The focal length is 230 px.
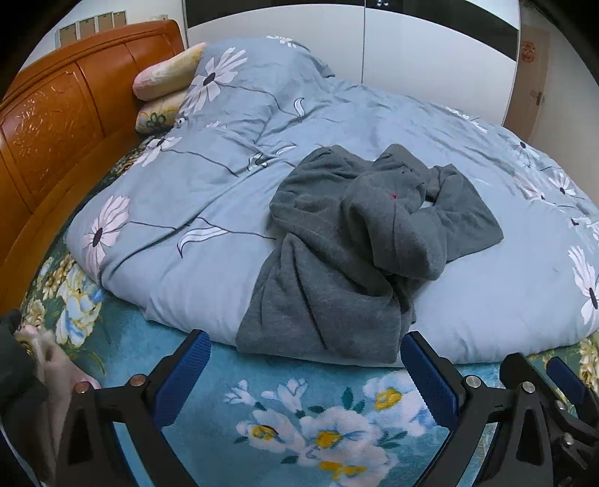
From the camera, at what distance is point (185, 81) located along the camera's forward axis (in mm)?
533

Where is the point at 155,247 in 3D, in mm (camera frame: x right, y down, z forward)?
(-197, -22, 267)

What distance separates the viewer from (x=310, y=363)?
0.237 metres

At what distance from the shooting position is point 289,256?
21.4 centimetres

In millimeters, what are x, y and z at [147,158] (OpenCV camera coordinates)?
(-350, -240, 398)

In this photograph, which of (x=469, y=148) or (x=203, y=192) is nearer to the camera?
(x=203, y=192)

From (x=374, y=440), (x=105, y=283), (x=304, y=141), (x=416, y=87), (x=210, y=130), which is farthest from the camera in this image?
(x=416, y=87)

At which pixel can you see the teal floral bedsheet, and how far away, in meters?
(300, 420), 0.201 meters

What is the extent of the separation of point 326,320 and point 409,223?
0.100m

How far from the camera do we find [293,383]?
22.5 centimetres

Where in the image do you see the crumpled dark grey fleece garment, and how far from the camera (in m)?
(359,247), 0.194 m

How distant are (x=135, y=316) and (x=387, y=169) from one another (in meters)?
0.428

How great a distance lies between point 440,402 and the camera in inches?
2.59

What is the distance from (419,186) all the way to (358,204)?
174 mm

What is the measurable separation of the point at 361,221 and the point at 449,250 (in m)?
0.151

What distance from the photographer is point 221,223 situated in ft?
0.980

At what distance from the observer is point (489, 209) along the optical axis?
0.997ft

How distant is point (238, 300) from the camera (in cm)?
23.4

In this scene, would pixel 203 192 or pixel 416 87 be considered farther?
pixel 416 87

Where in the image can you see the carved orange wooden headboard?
(56, 124)
